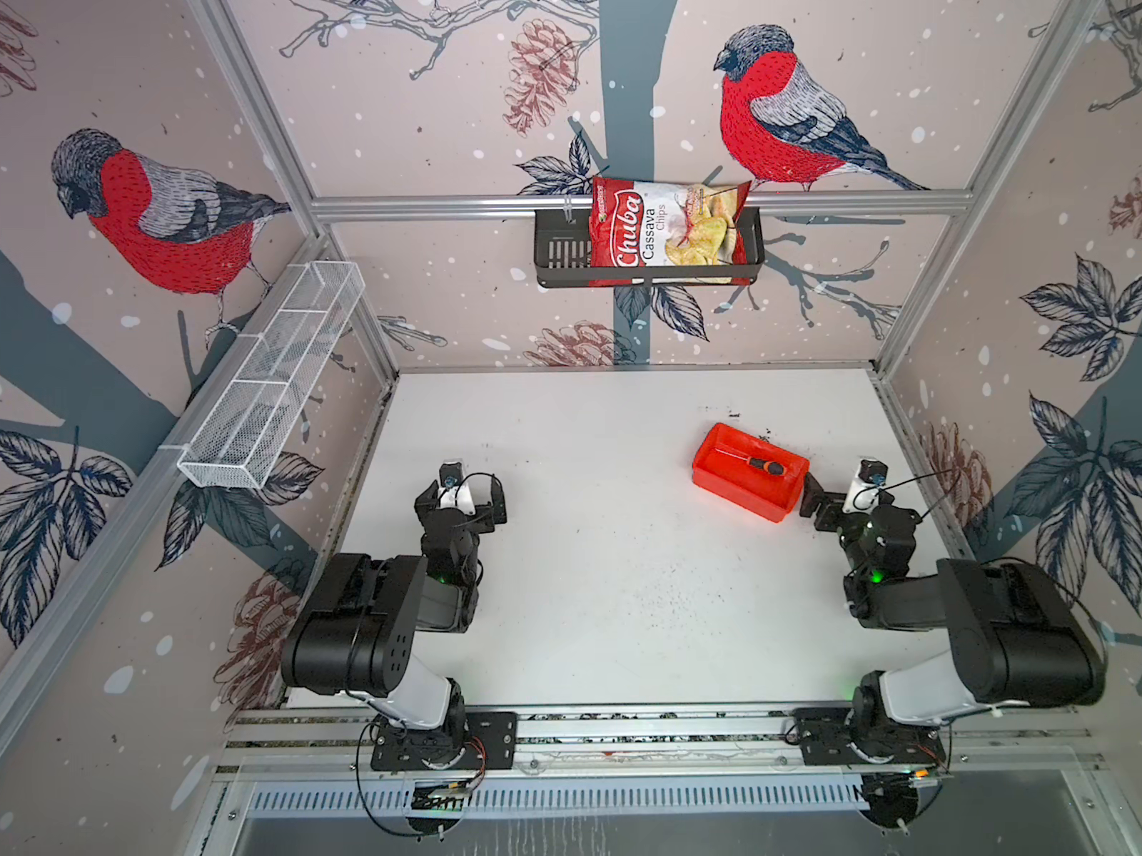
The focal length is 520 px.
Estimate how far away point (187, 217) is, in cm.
70.6
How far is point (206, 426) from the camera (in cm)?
67.2
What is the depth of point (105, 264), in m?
0.60
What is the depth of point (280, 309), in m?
0.83
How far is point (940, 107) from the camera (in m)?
0.85
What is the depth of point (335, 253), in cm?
101.1
